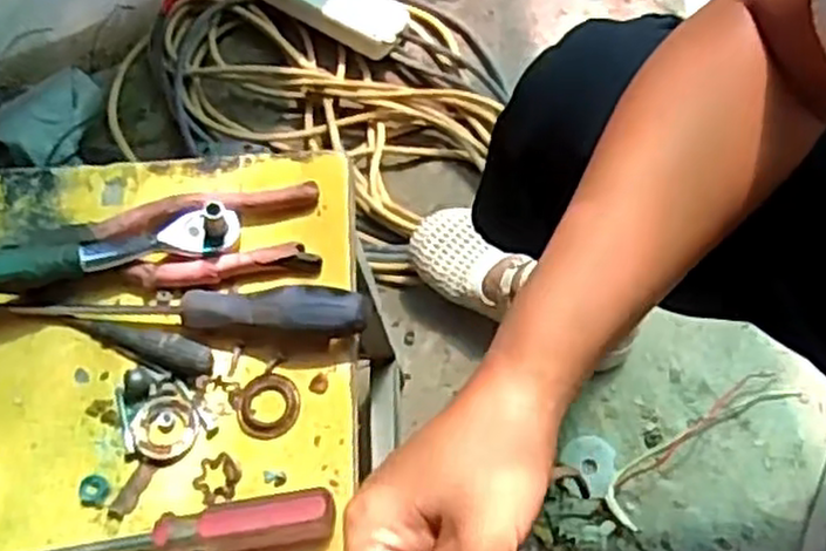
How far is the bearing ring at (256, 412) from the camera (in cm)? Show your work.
Opposite edges: (268, 372), (268, 439)
Physical size ≈ 3.6 cm
Size in pixels = 439 - 372 = 67 px
Focal length ≈ 860 px
Depth = focal length * physical size / size in pixels = 860 * 3.6 / 67 = 46.2 cm
